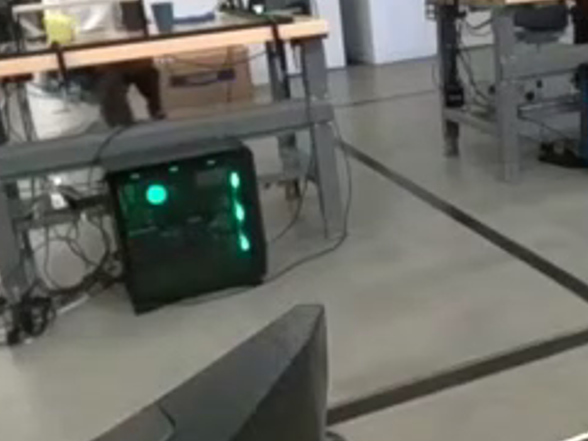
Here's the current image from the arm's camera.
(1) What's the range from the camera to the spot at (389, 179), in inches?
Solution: 145.3
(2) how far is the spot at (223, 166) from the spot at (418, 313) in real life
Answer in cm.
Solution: 80.0
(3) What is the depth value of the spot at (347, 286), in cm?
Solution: 263.6
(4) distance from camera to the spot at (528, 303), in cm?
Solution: 235.4
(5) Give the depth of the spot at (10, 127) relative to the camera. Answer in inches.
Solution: 113.2
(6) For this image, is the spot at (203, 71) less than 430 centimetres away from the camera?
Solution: Yes
